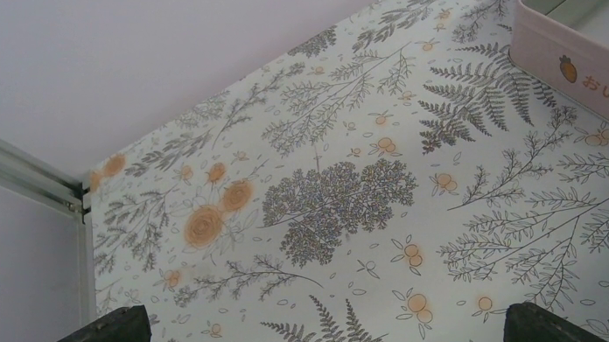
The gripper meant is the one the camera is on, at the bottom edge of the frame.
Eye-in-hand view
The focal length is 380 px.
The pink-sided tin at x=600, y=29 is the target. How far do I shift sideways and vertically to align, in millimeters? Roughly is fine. 232 millimeters to the right and 61 millimeters up
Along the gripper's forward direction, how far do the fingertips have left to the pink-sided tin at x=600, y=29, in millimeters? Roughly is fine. 273 millimeters
